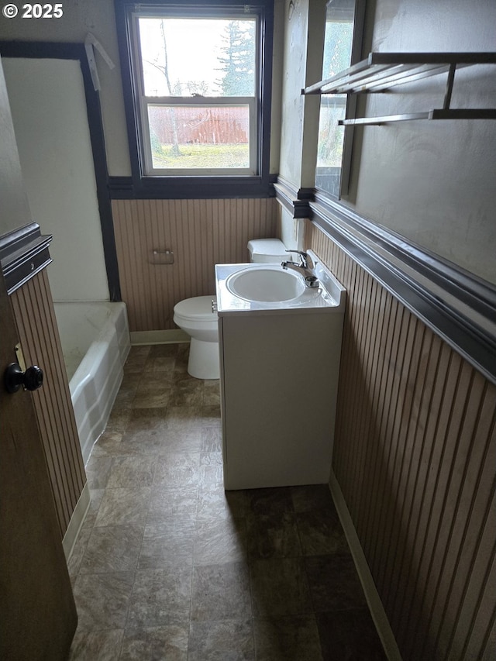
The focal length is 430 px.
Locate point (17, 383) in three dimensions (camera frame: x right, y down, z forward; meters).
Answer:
(-0.53, 0.12, 1.01)

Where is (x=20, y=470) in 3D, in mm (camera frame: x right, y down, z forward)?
(-559, 345, 1067)

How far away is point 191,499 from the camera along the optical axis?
1.89 meters

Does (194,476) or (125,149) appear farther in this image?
(125,149)

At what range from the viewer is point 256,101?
2.82 meters

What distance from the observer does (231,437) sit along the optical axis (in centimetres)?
188

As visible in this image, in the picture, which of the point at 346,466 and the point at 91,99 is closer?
the point at 346,466

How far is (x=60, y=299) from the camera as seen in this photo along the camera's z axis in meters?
3.13

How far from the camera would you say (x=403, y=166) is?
117cm

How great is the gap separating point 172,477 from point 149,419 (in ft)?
1.63

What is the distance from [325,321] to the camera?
1.72 m

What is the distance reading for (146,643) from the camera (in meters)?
1.35

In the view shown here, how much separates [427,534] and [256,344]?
0.89 m

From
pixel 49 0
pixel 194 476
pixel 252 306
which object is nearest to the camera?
pixel 252 306

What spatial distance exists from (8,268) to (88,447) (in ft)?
4.06

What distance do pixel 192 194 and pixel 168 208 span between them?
19 centimetres

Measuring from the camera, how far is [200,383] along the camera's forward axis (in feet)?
9.10

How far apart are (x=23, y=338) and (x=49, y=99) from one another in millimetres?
1993

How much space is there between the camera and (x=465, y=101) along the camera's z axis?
0.88 meters

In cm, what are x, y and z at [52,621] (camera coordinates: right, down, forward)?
(-54, 80, 120)

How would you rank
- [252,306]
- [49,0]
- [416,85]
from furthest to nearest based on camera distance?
[49,0] → [252,306] → [416,85]

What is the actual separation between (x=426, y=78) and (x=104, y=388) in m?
2.09

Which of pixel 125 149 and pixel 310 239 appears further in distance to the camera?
pixel 125 149
